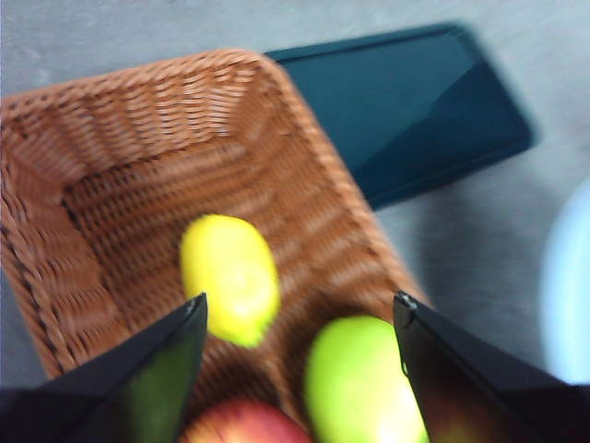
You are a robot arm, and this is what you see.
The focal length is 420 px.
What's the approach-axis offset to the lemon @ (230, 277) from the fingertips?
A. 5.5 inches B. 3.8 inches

B

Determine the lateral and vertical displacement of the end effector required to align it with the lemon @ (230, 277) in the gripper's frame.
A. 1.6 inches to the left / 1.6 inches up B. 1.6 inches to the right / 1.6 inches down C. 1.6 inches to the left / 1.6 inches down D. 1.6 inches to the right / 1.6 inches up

C

